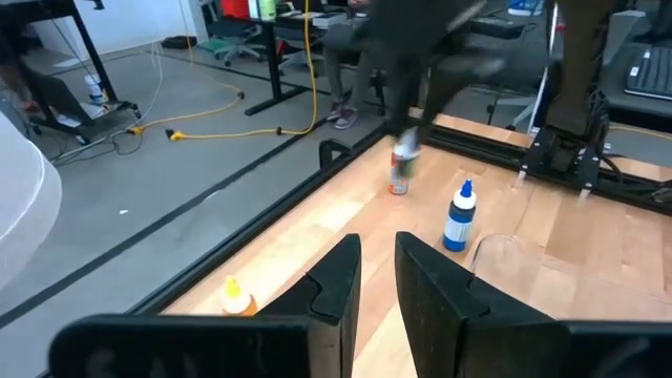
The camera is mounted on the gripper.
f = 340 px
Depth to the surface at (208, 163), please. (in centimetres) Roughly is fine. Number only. 233
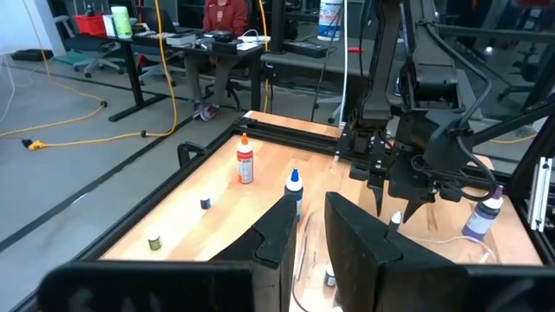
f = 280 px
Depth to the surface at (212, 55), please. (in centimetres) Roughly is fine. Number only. 221
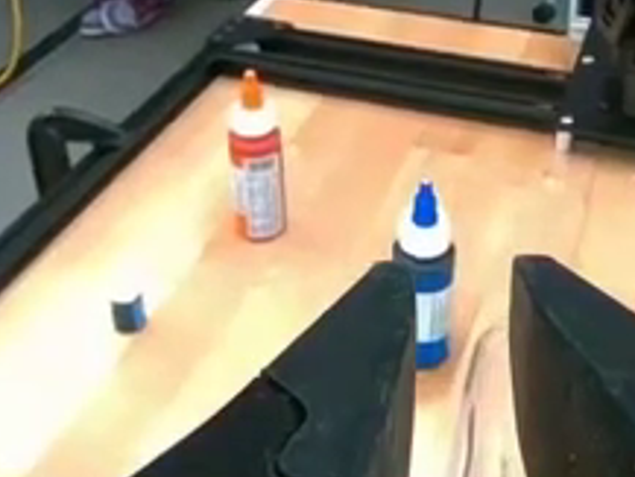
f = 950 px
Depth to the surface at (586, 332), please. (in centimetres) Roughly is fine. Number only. 9
